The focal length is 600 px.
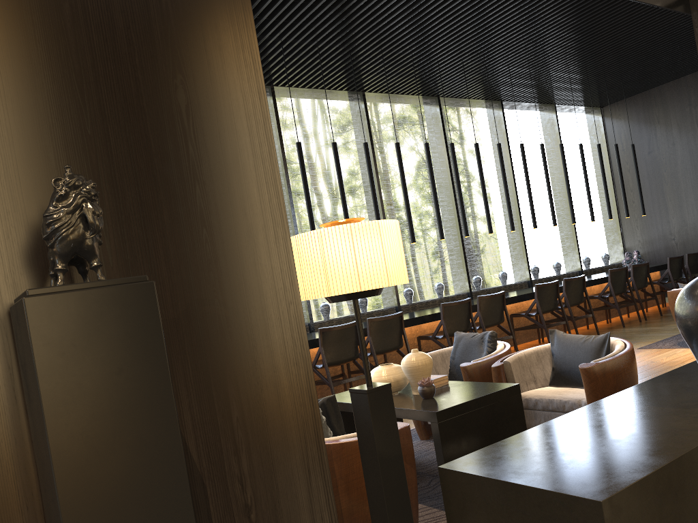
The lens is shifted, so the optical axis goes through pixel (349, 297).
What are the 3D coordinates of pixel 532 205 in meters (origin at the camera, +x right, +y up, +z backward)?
(2.69, 1.34, -8.82)

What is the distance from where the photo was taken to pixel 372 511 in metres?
2.01

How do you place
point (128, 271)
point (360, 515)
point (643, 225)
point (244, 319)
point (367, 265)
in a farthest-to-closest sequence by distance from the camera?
point (643, 225)
point (360, 515)
point (367, 265)
point (244, 319)
point (128, 271)

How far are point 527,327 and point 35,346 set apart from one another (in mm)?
7266

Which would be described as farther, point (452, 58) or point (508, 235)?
point (508, 235)

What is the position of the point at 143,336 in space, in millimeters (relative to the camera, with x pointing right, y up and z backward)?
(-407, -77, -1196)

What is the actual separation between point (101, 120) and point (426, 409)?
1886 mm

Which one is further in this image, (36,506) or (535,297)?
(535,297)

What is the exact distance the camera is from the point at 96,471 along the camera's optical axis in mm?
1127

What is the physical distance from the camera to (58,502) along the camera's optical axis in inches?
42.8

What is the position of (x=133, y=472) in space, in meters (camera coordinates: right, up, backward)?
(-0.41, -0.34, -1.16)

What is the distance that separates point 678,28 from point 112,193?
9149 mm

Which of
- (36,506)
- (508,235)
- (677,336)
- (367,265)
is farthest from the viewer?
(508,235)

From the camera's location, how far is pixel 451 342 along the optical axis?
283 inches

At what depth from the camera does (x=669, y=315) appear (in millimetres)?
8807

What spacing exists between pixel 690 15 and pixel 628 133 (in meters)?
4.11

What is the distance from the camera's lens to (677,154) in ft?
36.4

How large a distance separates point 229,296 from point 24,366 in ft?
1.79

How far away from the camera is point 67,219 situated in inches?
45.6

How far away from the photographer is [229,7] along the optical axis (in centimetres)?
169

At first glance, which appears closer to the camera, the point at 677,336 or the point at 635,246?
the point at 677,336

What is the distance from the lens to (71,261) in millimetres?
1263

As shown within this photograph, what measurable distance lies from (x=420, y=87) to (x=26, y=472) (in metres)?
8.59
